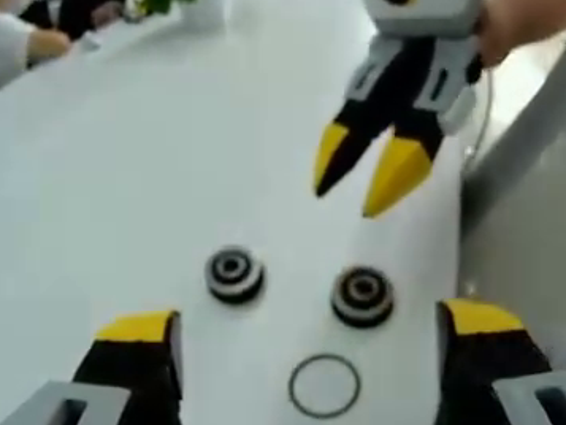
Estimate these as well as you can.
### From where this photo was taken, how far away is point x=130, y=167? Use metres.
0.371 m

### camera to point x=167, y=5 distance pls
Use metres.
0.673 m

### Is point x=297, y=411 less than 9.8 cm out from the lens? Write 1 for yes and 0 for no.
0

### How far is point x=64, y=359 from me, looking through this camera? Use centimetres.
21.0 cm

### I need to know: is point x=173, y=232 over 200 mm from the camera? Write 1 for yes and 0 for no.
1

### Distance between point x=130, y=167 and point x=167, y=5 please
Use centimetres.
54.7 cm

